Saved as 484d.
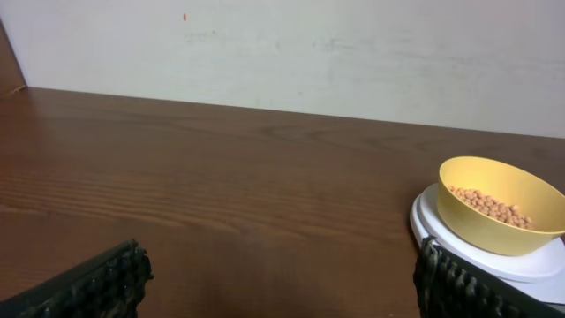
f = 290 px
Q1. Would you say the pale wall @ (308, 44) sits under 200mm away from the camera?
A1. nope

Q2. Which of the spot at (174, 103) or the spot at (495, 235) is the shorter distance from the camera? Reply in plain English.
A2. Between the spot at (495, 235) and the spot at (174, 103), the nearer to the camera turns out to be the spot at (495, 235).

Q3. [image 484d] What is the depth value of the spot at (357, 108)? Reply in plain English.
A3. The picture puts the spot at (357, 108) at a depth of 606mm.

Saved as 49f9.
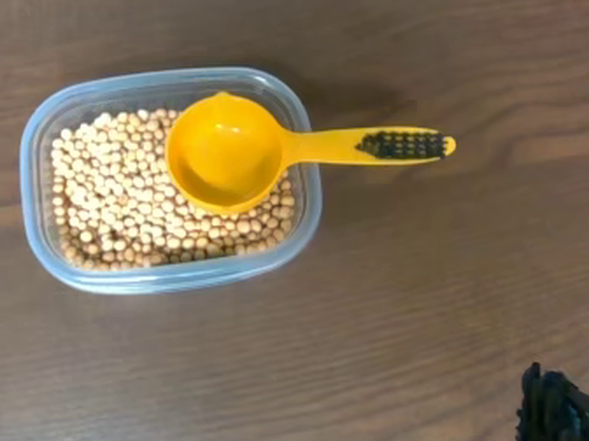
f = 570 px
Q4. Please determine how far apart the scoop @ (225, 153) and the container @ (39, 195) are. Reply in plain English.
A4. The distance separating the scoop @ (225, 153) and the container @ (39, 195) is roughly 105mm.

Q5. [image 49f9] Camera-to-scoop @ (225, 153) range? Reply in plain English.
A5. From the look of it, the scoop @ (225, 153) is 321mm from the camera.

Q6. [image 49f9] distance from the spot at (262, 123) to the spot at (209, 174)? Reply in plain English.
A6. As the crow flies, the spot at (262, 123) to the spot at (209, 174) is 41mm.

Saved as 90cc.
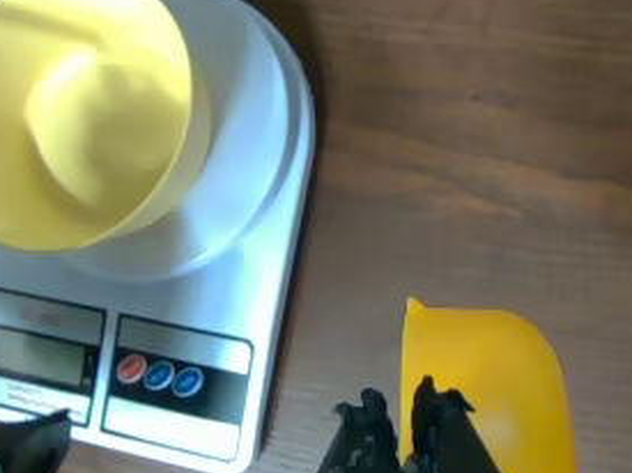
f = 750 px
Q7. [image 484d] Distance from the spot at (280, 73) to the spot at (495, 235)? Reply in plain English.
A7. Straight-line distance, the spot at (495, 235) to the spot at (280, 73): 445mm.

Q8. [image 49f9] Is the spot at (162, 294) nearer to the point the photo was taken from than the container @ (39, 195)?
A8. nope

